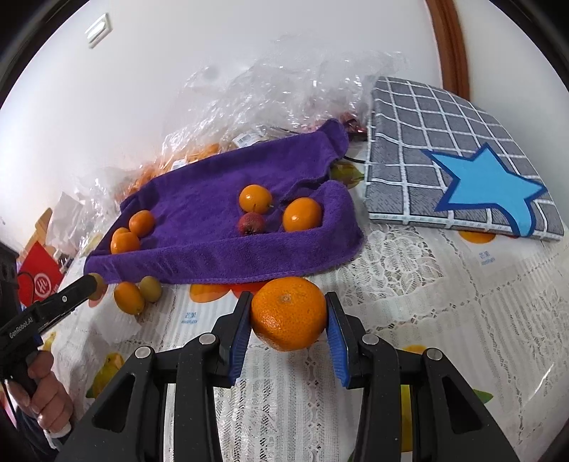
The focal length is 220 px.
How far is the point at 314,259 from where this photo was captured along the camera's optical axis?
14.9cm

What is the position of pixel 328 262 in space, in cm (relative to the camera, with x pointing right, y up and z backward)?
(2.8, -1.5, -15.3)

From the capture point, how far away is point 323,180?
0.200 metres

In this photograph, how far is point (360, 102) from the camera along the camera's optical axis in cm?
25.1

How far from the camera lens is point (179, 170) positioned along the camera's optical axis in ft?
1.113

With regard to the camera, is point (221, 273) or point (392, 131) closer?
point (221, 273)

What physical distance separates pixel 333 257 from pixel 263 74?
35.5 centimetres

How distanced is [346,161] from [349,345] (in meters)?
0.254

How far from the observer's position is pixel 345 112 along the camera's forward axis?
0.283m

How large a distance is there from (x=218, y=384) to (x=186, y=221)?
0.236 metres

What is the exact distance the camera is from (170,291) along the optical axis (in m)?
0.189

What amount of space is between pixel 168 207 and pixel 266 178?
17.1 cm

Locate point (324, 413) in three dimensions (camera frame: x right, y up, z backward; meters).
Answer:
(0.020, -0.095, -0.092)

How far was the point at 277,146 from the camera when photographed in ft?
0.968

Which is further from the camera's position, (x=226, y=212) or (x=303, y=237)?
(x=226, y=212)

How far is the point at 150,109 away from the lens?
1.280 feet

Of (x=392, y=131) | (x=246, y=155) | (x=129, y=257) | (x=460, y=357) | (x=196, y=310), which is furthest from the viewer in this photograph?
(x=246, y=155)

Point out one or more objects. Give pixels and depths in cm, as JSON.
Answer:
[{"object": "small red fruit", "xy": [252, 224], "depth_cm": 18.3}, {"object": "blue star", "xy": [459, 167], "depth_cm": 17.5}, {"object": "small green fruit", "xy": [151, 288], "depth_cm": 17.3}]
